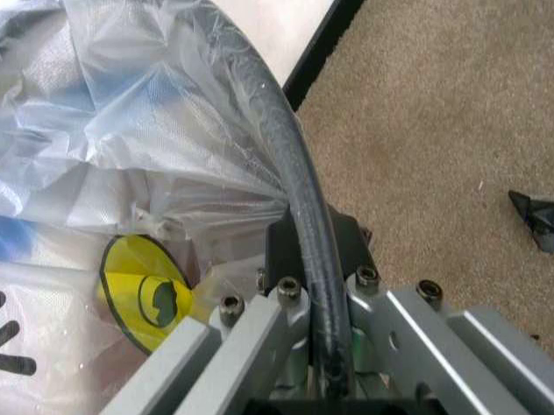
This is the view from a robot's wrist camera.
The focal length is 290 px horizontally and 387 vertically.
viewer distance to pixel 321,69 (mm): 517
pixel 501,197 ↔ pixel 484,73 distance (mm): 126
3D distance between pixel 539,116 and pixel 483,235 (mm): 116
camera depth of pixel 483,235 (mm): 327
pixel 501,197 distance to camera (mm): 325
pixel 495,73 camera depth (mm): 355
